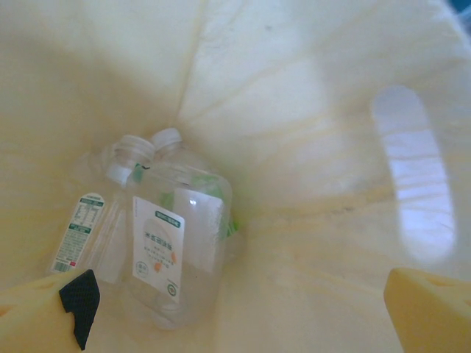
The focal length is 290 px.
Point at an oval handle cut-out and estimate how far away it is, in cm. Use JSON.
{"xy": [412, 176], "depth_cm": 14.4}
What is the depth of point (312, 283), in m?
0.206
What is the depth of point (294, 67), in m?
0.170
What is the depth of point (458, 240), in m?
0.122
